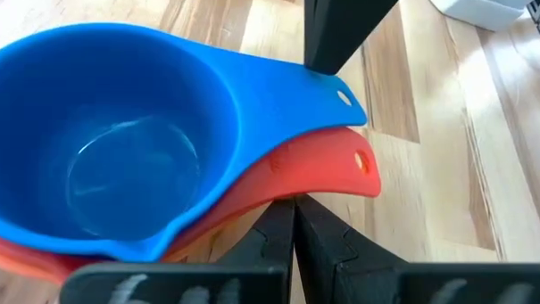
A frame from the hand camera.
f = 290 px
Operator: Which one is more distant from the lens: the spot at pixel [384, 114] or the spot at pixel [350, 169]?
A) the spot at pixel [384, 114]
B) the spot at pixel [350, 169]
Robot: A
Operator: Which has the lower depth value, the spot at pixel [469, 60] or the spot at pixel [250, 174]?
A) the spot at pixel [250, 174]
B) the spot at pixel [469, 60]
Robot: A
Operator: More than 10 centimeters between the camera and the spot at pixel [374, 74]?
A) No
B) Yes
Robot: B
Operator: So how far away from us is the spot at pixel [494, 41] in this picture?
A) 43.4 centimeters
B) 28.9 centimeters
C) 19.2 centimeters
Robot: B
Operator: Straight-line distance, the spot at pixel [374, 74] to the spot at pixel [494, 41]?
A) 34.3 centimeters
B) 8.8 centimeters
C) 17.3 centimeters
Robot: C
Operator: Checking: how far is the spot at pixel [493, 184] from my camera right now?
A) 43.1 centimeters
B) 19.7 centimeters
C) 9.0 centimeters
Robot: B
